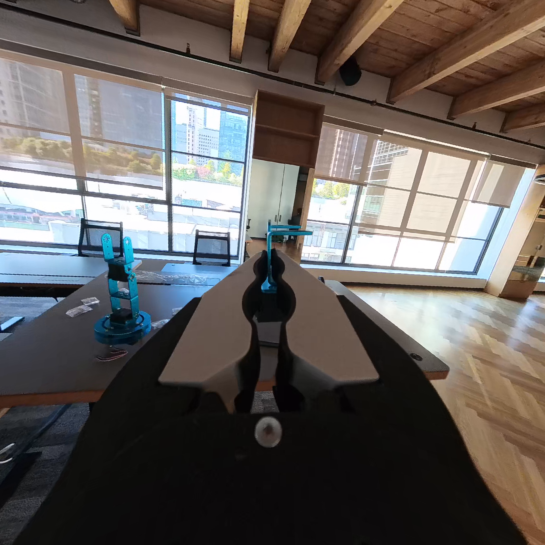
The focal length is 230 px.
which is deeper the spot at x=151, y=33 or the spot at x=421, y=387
spot at x=151, y=33

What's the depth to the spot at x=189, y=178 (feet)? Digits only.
12.1

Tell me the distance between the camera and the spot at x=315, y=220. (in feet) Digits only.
14.3

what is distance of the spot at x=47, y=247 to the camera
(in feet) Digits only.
11.7

